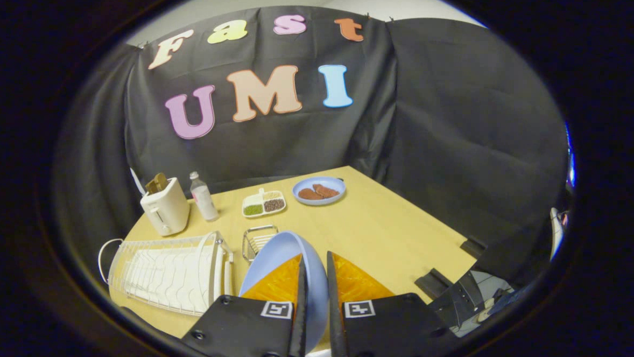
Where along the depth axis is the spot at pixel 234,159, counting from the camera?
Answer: 34.0 in.
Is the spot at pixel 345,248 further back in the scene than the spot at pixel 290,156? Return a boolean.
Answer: False
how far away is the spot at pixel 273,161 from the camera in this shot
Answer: 36.4 in.
